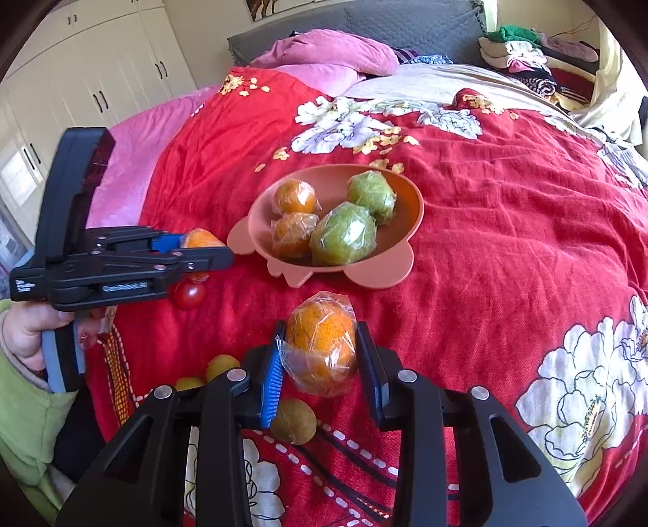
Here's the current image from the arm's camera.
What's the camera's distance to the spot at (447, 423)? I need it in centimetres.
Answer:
6.1 cm.
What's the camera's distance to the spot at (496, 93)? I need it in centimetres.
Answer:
47.0 cm.
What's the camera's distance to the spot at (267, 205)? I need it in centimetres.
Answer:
24.2 cm.
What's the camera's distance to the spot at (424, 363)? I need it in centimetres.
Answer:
11.8 cm.
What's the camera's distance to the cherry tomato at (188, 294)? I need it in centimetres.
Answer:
19.0 cm.
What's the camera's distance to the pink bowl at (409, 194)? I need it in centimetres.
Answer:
19.6 cm.
